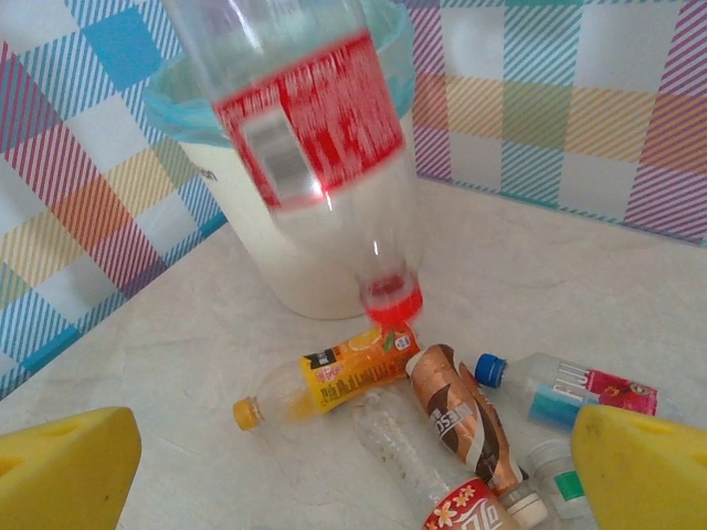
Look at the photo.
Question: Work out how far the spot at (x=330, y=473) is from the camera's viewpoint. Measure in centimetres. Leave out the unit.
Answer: 41.9

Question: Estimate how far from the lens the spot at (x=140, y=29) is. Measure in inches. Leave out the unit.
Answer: 24.6

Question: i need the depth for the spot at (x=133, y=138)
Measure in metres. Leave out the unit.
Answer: 0.668

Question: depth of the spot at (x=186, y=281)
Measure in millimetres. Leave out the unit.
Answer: 681

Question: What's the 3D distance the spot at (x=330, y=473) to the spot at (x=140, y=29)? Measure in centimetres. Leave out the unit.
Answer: 64.8

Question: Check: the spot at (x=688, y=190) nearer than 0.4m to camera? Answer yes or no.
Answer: No.

